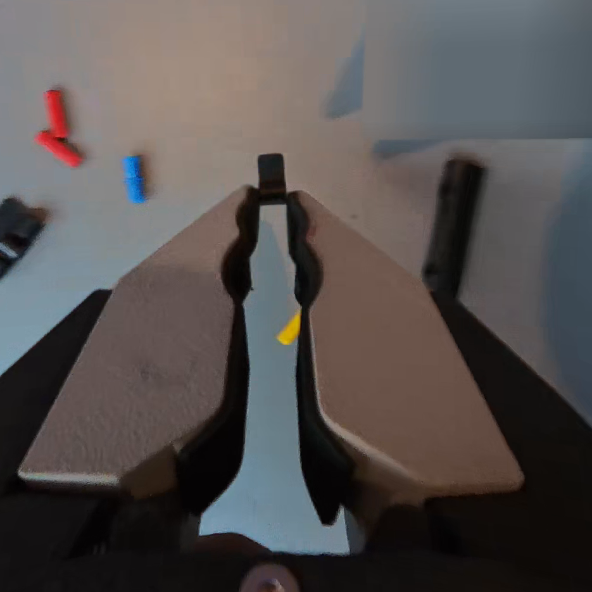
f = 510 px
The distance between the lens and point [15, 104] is 0.16 metres.
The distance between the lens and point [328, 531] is 0.22 metres.
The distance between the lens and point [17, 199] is 0.16 metres.
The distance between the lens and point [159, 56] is 0.17 metres.
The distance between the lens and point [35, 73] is 0.16 metres.
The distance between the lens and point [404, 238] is 0.20 metres.
